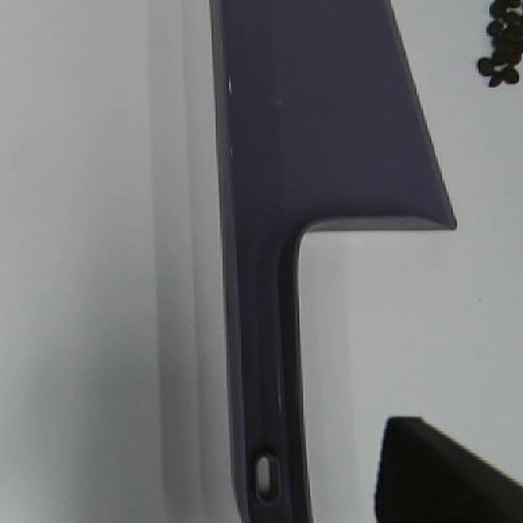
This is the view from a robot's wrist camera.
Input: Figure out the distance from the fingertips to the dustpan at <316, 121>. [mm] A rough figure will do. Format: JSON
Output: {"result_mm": 259}
